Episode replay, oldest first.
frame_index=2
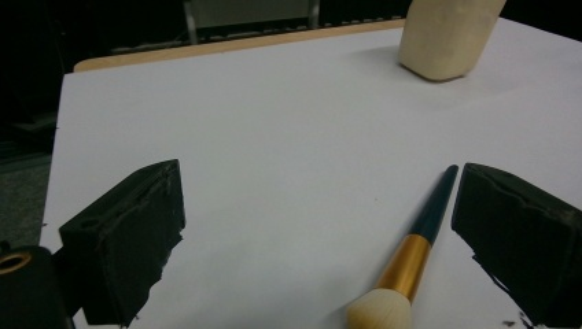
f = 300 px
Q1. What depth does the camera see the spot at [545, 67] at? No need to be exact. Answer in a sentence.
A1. The spot at [545, 67] lies at roughly 0.44 meters from the camera.

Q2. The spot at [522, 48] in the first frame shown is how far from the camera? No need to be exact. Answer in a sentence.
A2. The camera is separated from the spot at [522, 48] in the first frame shown by 0.50 meters.

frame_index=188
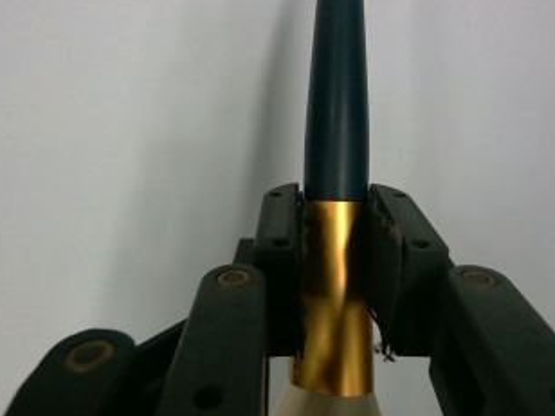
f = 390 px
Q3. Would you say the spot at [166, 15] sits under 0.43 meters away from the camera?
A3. yes

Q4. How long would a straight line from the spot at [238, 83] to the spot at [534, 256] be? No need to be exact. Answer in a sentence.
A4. Measured in 3D, the distance from the spot at [238, 83] to the spot at [534, 256] is 0.16 meters.

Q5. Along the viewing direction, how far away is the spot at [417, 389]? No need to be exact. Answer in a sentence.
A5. The camera's distance to the spot at [417, 389] comes out to 0.18 meters.

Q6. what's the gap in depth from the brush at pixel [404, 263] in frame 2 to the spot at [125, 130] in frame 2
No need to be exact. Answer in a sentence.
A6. Compared with the brush at pixel [404, 263] in frame 2, the spot at [125, 130] in frame 2 is farther from the lens by 0.11 meters.

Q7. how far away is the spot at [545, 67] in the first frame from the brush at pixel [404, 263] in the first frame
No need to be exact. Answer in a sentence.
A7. The direct distance between the brush at pixel [404, 263] in the first frame and the spot at [545, 67] in the first frame works out to 0.46 meters.

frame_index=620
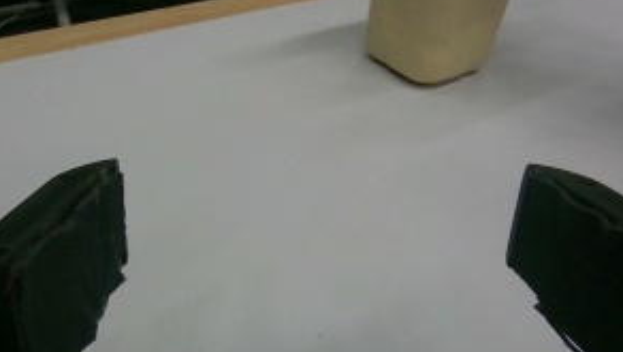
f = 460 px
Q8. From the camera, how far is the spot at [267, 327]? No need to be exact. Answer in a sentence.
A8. The spot at [267, 327] is at a depth of 0.20 meters.

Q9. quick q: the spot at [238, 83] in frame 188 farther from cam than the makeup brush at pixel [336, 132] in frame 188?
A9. yes

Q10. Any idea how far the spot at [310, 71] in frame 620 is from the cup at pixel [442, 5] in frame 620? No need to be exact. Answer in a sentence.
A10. The distance of the spot at [310, 71] in frame 620 from the cup at pixel [442, 5] in frame 620 is about 0.11 meters.

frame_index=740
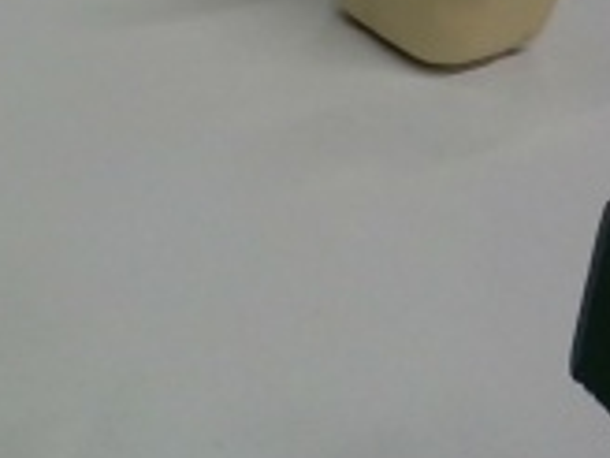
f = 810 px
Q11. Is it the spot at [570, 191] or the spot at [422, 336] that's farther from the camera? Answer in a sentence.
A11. Of the spot at [570, 191] and the spot at [422, 336], the one farther from the camera is the spot at [570, 191].

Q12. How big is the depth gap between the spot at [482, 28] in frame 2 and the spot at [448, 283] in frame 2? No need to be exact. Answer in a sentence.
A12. Behind the spot at [448, 283] in frame 2, at a greater camera distance, sits the spot at [482, 28] in frame 2, by 0.17 meters.

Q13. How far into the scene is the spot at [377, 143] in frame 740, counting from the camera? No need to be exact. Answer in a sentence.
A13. By my estimate, the spot at [377, 143] in frame 740 is 0.34 meters from the camera.

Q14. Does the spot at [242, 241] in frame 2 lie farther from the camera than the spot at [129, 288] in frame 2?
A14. yes

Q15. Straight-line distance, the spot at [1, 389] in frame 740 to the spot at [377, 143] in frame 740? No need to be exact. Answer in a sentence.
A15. The spot at [377, 143] in frame 740 lies at a distance from the spot at [1, 389] in frame 740 of about 0.19 meters.

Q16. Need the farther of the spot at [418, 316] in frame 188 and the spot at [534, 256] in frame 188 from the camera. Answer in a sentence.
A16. Out of the spot at [418, 316] in frame 188 and the spot at [534, 256] in frame 188, the one further from the camera is the spot at [534, 256] in frame 188.

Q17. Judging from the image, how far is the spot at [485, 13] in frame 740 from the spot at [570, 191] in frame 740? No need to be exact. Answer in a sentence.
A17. The vector from the spot at [485, 13] in frame 740 to the spot at [570, 191] in frame 740 has a length of 0.09 meters.

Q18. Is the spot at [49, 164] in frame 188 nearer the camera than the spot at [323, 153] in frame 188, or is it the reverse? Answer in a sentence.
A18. The spot at [49, 164] in frame 188 and the spot at [323, 153] in frame 188 differ in depth, and the closer of them is the spot at [323, 153] in frame 188.

